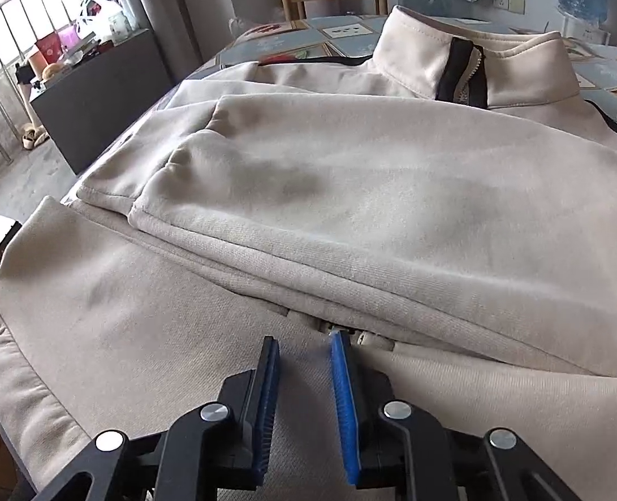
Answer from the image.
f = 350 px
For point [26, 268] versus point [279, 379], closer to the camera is point [279, 379].
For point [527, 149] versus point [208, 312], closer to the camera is point [208, 312].
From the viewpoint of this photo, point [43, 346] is one hundred forty-eight millimetres away.
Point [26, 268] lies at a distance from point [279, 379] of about one hundred ninety-eight millimetres.
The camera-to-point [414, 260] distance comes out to one hundred forty-one millimetres.
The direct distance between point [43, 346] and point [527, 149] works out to three hundred four millimetres.
